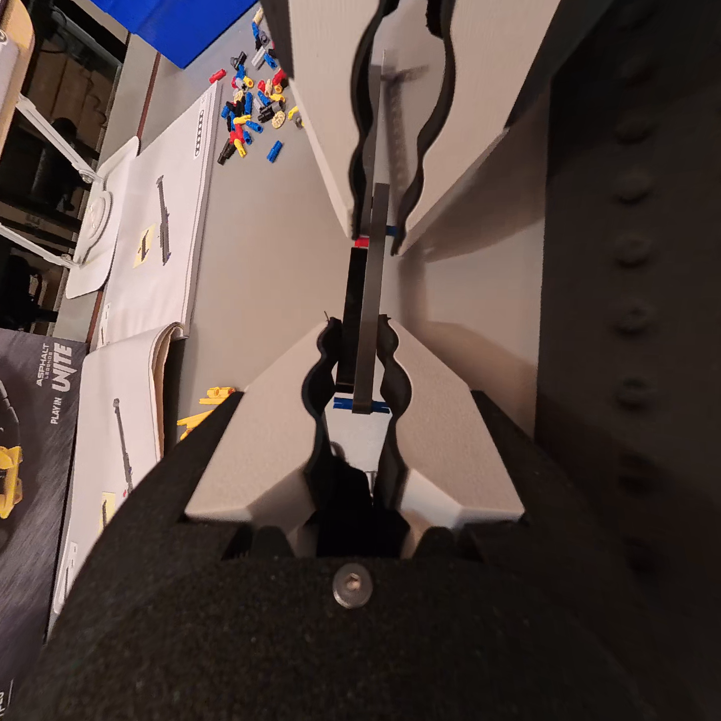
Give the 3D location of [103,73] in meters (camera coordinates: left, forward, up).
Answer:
(2.026, 2.542, 2.261)

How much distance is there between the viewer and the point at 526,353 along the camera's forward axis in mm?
129

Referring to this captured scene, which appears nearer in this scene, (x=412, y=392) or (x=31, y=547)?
(x=412, y=392)

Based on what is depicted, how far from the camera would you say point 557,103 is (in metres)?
0.127

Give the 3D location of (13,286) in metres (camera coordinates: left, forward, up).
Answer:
(1.664, 1.539, 0.356)

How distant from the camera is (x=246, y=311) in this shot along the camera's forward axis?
23.7 cm

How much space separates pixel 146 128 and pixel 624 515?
2.035 ft

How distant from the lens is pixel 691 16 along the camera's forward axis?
10.2 cm

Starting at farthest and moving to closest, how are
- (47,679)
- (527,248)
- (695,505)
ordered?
1. (527,248)
2. (695,505)
3. (47,679)

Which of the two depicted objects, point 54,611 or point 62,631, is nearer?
point 62,631

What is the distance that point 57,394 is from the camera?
365 mm

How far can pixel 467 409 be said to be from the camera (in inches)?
3.52

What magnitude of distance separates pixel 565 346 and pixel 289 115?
0.863 ft

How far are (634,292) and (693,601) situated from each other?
0.267 ft

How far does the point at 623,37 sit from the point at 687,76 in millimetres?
29

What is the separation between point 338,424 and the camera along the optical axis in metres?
0.173

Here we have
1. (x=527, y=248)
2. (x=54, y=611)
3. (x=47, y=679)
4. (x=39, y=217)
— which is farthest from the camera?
(x=39, y=217)

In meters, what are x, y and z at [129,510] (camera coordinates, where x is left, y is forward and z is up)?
(0.046, 0.064, -0.030)

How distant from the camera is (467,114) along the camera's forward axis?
98 millimetres

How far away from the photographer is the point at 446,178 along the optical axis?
0.375 ft

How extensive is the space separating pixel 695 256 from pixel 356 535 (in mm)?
158

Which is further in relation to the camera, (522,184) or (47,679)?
(522,184)

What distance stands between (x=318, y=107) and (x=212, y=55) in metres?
0.397
